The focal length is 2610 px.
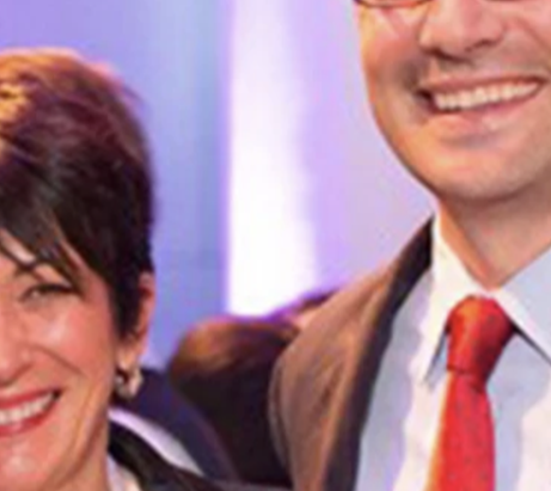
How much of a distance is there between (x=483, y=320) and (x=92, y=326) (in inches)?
18.9

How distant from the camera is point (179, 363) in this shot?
438 centimetres

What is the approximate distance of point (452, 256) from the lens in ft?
8.58

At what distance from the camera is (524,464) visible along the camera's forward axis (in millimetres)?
2466

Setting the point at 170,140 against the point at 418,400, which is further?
the point at 170,140

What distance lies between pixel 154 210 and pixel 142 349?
155 mm

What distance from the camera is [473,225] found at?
2.54 meters

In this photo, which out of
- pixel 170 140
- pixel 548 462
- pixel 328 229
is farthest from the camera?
pixel 170 140

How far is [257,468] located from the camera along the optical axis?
4100mm

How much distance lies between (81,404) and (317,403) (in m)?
0.25

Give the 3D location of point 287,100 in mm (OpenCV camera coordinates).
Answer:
(30, -360, 6493)

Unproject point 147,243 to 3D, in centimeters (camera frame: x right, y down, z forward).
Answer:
(-14, 0, 285)

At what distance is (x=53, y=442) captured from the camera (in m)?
2.78

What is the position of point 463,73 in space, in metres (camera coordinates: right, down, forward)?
(0.18, -0.16, 2.48)

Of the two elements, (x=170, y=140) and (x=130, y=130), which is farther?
(x=170, y=140)

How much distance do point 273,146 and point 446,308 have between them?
4.10 m

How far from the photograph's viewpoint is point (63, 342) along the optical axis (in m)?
2.75

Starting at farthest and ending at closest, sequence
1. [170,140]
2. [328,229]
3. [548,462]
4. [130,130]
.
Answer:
[170,140] → [328,229] → [130,130] → [548,462]

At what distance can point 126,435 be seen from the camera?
9.82ft

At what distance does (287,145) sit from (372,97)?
394cm

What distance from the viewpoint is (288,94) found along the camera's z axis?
6.47 m

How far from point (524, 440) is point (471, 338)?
11 centimetres

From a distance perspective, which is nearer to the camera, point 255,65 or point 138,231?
point 138,231
